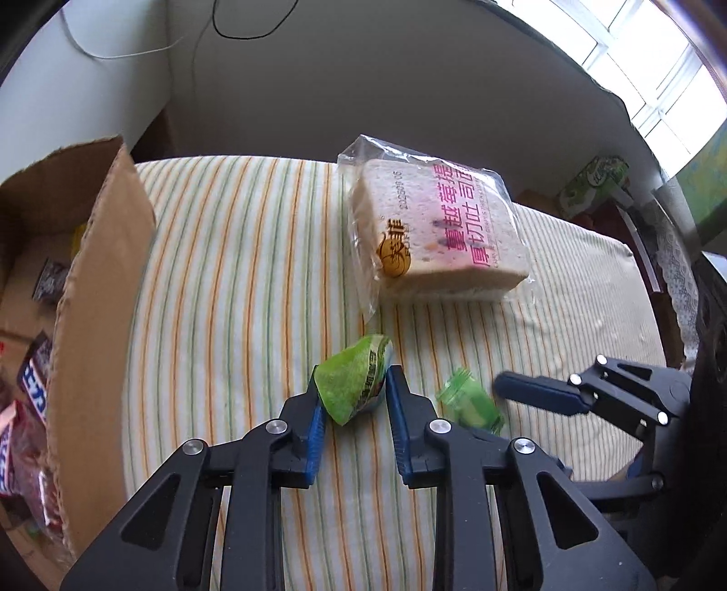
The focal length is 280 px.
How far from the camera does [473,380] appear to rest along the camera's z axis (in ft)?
0.454

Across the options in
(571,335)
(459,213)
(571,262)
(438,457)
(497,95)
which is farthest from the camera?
(497,95)

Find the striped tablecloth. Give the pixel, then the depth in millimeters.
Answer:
(236, 273), 132 millimeters

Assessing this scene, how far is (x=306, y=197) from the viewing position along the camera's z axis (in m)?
0.160

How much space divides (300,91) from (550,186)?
751mm

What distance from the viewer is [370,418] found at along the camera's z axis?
0.121 m

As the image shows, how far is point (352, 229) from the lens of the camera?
13.3cm

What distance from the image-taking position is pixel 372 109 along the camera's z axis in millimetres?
462

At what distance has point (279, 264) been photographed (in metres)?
0.139

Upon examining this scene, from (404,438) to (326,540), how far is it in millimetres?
76

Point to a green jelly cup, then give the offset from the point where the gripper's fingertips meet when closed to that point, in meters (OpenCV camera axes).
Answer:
(355,384), offset (-0.001, -0.005, -0.034)

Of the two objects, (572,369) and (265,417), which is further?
(572,369)

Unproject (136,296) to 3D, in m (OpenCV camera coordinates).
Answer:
(-0.113, -0.003, 0.110)

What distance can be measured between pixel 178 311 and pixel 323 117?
51.8cm

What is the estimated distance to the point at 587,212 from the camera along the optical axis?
603 millimetres

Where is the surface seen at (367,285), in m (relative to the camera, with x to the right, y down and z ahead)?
(0.004, -0.007, 0.125)

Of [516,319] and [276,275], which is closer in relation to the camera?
[276,275]

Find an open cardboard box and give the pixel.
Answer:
[91,291]

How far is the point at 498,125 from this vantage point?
48.5cm

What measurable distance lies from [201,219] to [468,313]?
0.542 ft
